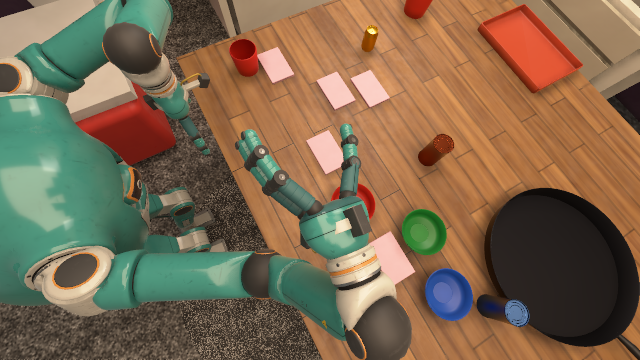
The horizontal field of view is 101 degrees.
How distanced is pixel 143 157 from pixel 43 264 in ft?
4.389

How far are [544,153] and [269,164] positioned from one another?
1.119 meters

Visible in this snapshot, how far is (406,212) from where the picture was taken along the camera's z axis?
876 mm

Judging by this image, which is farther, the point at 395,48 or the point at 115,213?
the point at 395,48

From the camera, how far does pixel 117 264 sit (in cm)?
47.8

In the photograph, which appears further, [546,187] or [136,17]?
[546,187]

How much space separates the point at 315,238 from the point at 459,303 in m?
0.721

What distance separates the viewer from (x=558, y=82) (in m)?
1.074

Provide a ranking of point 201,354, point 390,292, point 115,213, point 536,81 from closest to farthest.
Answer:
point 390,292
point 115,213
point 536,81
point 201,354

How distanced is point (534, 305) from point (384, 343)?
834mm

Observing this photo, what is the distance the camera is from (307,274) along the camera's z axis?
408 millimetres

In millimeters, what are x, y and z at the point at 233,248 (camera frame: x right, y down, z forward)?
(-505, 400, 1554)

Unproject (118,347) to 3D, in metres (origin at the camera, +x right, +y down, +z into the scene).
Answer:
(-1.041, 0.865, 1.376)

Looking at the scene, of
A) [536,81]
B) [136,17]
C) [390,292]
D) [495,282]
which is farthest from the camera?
[536,81]

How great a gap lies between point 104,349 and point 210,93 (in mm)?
1441

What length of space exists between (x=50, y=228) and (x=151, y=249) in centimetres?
51.4

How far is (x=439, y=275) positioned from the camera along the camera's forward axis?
2.654ft

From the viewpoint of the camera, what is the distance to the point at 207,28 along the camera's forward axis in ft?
6.596

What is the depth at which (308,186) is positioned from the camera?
0.883 m

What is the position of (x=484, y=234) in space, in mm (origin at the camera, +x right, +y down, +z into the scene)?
(537, 178, 870)

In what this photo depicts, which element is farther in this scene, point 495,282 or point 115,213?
point 495,282

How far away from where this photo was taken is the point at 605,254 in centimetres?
87.0

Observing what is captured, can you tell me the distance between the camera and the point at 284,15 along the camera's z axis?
1960 mm
